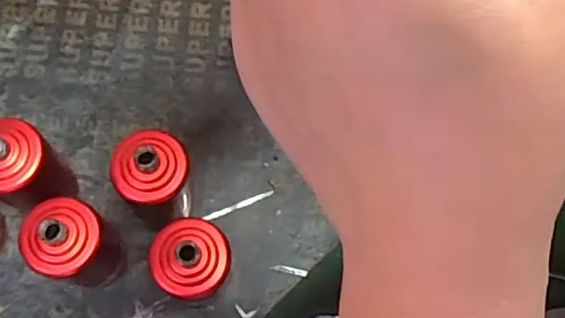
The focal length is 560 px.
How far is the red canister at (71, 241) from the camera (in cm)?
63.5
